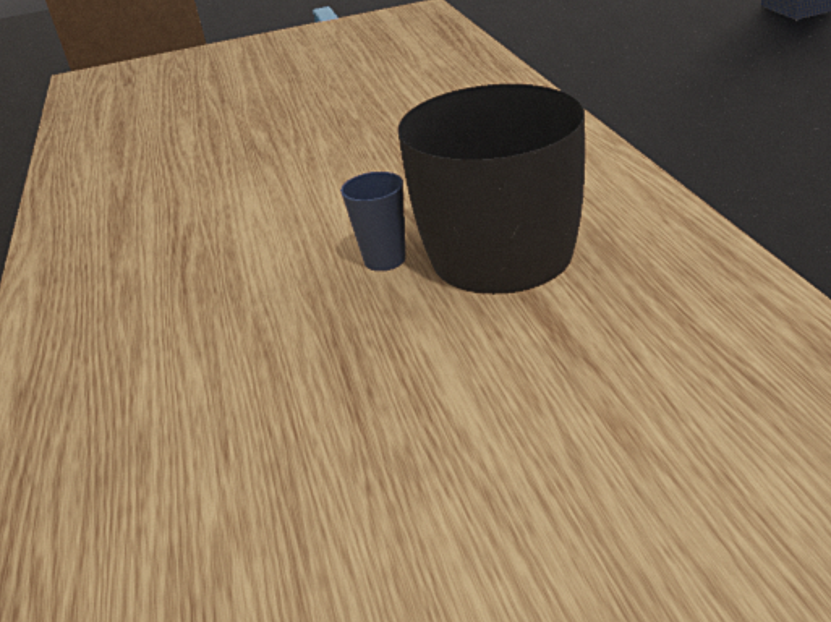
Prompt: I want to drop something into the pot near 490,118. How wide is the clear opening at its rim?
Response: 7.7 inches

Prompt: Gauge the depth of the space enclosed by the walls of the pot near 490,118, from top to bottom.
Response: 6.5 inches

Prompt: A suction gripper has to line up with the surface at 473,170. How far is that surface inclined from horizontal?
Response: 90°

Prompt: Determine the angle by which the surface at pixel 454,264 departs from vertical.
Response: 11°

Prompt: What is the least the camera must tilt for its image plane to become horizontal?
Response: 55°

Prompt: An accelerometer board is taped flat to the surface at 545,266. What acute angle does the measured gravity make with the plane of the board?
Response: 12°

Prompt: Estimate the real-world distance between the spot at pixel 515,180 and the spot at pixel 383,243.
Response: 7.9 inches

